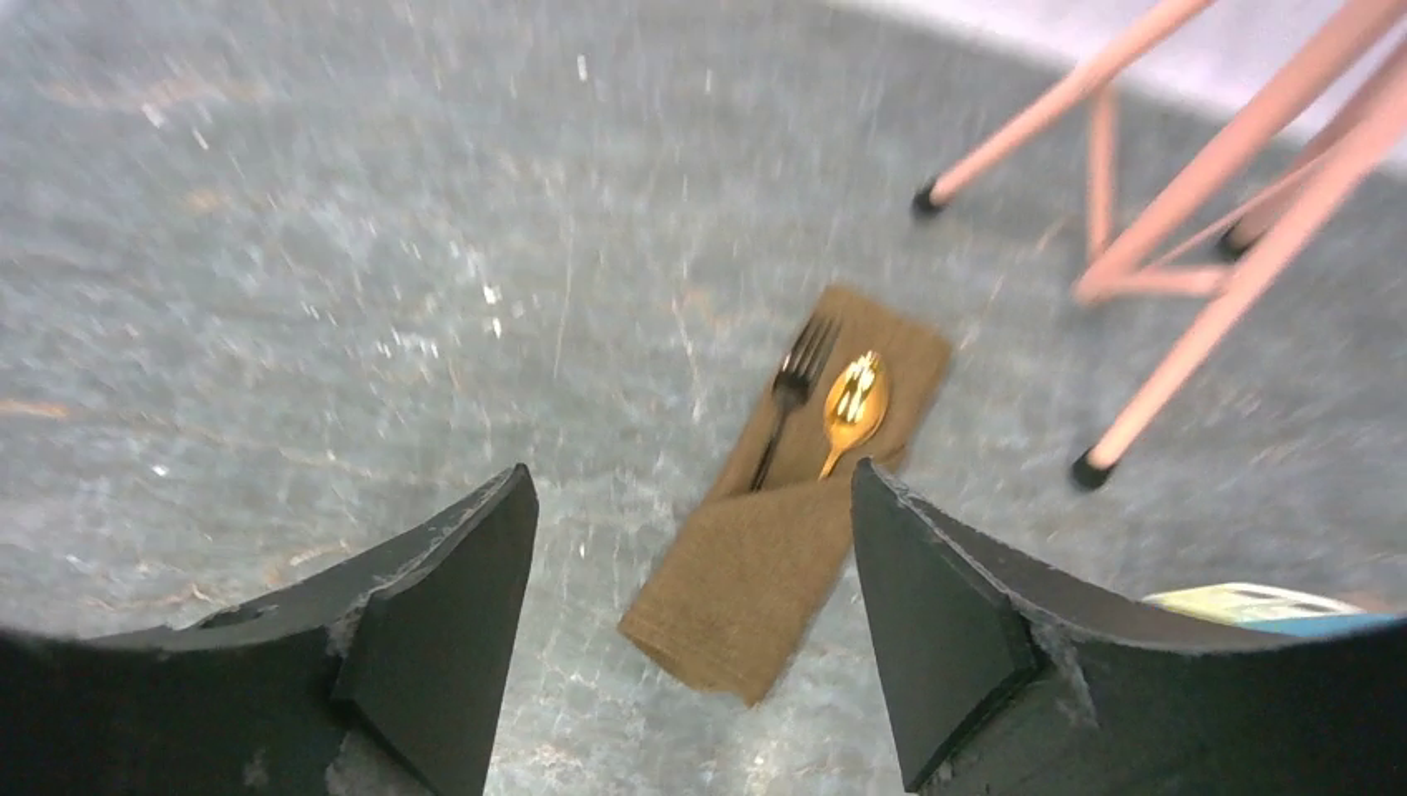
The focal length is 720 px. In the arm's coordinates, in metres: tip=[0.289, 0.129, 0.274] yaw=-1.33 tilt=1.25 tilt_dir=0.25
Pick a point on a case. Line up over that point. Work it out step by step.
Case: pixel (780, 539)
Going straight down, the gripper lands at: (704, 595)
Gap right in the picture ≈ 0.042 m
Gap up in the picture ≈ 0.030 m
Picture right, in the arm's axes = (cos(yaw), sin(yaw)) = (cos(-1.33), sin(-1.33)) = (0.238, -0.971)
Picture up, in the arm's axes = (-sin(yaw), cos(yaw)) = (0.971, 0.238)
Move = gap right · picture right + gap up · picture up = 0.042 · (0.238, -0.971) + 0.030 · (0.971, 0.238) = (0.039, -0.034) m
New position = tip + move = (0.289, 0.129) + (0.039, -0.034) = (0.328, 0.095) m
Length of the move = √(0.039² + (-0.034)²) = 0.052 m
Lined up already (within 0.02 m)? 0.052 ≥ 0.02, so no
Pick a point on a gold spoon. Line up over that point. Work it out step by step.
Gold spoon: pixel (851, 398)
Going straight down, the gripper lands at: (704, 595)
Gap right in the picture ≈ 0.087 m
Gap up in the picture ≈ 0.112 m
Picture right, in the arm's axes = (cos(yaw), sin(yaw)) = (cos(-1.33), sin(-1.33)) = (0.238, -0.971)
Picture up, in the arm's axes = (-sin(yaw), cos(yaw)) = (0.971, 0.238)
Move = gap right · picture right + gap up · picture up = 0.087 · (0.238, -0.971) + 0.112 · (0.971, 0.238) = (0.129, -0.058) m
New position = tip + move = (0.289, 0.129) + (0.129, -0.058) = (0.418, 0.071) m
Length of the move = √(0.129² + (-0.058)²) = 0.141 m
Lined up already (within 0.02 m)? 0.141 ≥ 0.02, so no
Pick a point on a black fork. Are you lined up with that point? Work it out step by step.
Black fork: pixel (797, 387)
Going straight down, the gripper lands at: (704, 595)
Gap right in the picture ≈ 0.057 m
Gap up in the picture ≈ 0.122 m
Picture right, in the arm's axes = (cos(yaw), sin(yaw)) = (cos(-1.33), sin(-1.33)) = (0.238, -0.971)
Picture up, in the arm's axes = (-sin(yaw), cos(yaw)) = (0.971, 0.238)
Move = gap right · picture right + gap up · picture up = 0.057 · (0.238, -0.971) + 0.122 · (0.971, 0.238) = (0.132, -0.026) m
New position = tip + move = (0.289, 0.129) + (0.132, -0.026) = (0.421, 0.103) m
Length of the move = √(0.132² + (-0.026)²) = 0.135 m
Lined up (within 0.02 m)? 0.135 ≥ 0.02, so no
